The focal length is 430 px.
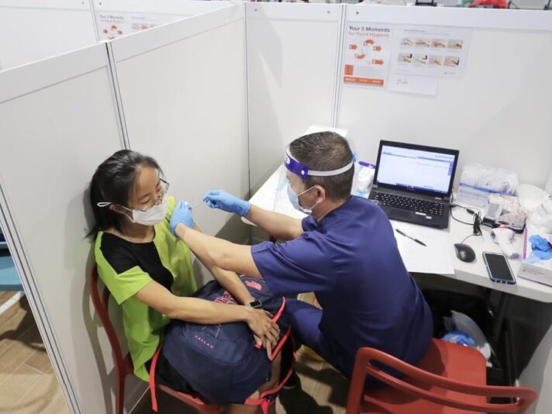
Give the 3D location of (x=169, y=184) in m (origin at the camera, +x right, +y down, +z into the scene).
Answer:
(-0.44, -0.09, 1.70)

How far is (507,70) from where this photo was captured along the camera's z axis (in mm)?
2084

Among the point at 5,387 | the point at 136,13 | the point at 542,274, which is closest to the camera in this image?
the point at 542,274

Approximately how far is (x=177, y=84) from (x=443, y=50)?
4.35ft

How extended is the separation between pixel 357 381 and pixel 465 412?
1.38 ft

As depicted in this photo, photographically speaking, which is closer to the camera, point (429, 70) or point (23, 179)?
point (23, 179)

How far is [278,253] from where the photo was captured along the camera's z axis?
4.58 ft

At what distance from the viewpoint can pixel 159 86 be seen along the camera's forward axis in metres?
1.72

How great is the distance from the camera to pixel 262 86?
2.58 meters

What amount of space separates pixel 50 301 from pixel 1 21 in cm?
276

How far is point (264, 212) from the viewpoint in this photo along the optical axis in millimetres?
1887

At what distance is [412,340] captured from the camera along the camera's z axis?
5.15 ft

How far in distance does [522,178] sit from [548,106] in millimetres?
384

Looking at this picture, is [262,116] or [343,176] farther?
[262,116]

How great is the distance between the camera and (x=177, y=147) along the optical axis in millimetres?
1935

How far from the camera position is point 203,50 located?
2023 mm

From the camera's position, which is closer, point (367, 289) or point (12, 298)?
point (367, 289)

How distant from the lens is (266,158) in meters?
2.84

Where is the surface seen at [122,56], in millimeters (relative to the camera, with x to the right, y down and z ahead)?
(-561, -549, 1483)

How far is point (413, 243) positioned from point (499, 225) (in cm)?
45

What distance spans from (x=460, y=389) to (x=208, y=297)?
3.02ft

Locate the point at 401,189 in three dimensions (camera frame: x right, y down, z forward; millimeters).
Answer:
(653, -98, 2311)

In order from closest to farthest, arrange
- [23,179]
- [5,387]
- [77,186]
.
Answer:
[23,179], [77,186], [5,387]
